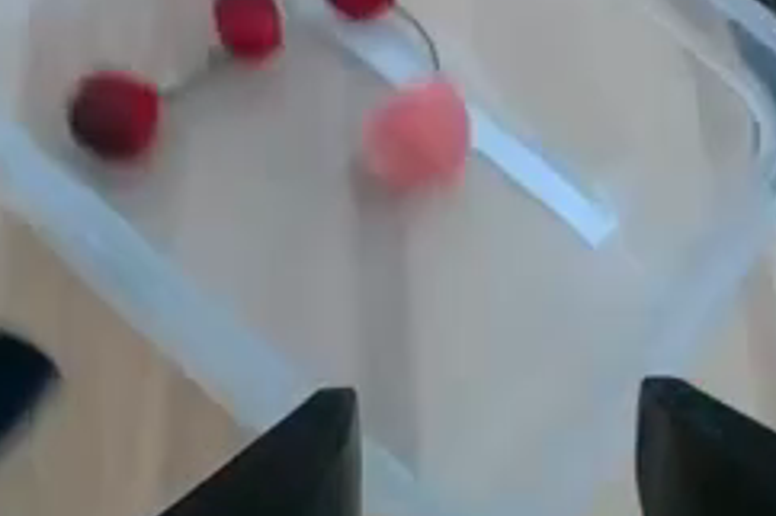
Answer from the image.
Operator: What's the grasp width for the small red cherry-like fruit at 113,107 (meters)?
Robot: 0.022 meters
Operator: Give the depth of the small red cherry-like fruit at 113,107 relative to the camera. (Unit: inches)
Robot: 10.1 inches
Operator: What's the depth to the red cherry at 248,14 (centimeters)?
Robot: 28.3 centimeters
